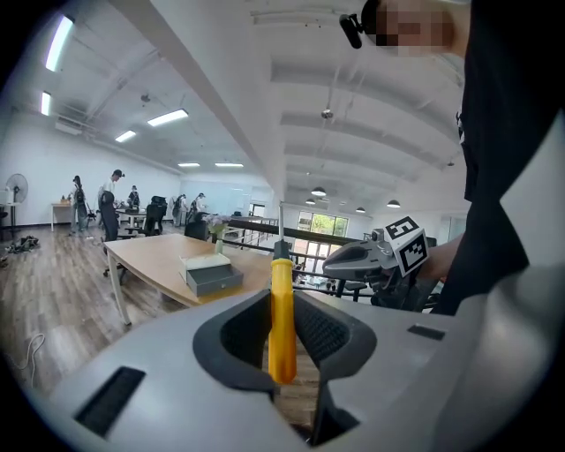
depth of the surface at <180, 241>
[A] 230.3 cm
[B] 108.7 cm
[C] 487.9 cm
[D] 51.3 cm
[B]
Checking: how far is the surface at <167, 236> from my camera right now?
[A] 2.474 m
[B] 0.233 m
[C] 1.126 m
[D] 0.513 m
[C]
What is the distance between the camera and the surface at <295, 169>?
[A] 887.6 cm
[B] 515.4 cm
[B]
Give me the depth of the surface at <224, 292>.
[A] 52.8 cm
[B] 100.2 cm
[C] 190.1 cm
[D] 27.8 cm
[A]
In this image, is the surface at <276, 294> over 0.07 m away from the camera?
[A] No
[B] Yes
[B]
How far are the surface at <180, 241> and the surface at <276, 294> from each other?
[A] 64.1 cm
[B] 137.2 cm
[B]
